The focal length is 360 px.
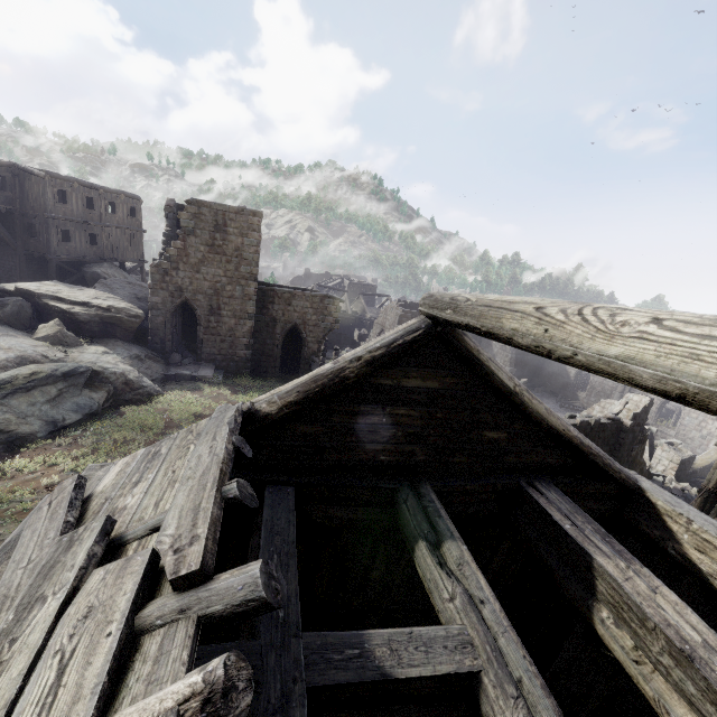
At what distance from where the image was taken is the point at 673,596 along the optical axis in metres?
4.03

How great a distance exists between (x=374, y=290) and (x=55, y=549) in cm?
7018

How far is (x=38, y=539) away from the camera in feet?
10.6

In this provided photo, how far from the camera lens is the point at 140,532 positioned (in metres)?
2.90

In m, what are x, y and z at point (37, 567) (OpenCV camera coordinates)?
(-2.57, 1.67, 2.87)

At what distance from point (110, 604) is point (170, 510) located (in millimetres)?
733

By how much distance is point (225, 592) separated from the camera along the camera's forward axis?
212 cm

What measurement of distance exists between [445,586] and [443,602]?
0.15m

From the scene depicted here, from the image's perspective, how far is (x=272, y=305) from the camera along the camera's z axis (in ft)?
80.0

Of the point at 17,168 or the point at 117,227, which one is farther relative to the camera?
the point at 117,227

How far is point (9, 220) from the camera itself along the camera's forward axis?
25.6 metres

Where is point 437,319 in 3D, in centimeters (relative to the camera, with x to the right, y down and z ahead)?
(107, -53, 488)

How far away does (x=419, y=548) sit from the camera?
4328 millimetres

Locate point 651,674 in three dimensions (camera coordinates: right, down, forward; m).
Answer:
(2.99, 3.23, 3.66)

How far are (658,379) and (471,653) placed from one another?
2.93 metres

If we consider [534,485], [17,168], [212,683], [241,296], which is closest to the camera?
[212,683]

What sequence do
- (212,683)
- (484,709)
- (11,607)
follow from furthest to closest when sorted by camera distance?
(484,709) > (11,607) > (212,683)

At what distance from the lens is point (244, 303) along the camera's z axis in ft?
74.7

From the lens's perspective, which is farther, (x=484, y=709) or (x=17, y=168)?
(x=17, y=168)

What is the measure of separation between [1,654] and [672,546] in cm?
807

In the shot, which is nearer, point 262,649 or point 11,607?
point 11,607

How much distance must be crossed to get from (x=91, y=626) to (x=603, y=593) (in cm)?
510

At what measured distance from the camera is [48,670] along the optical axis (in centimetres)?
192
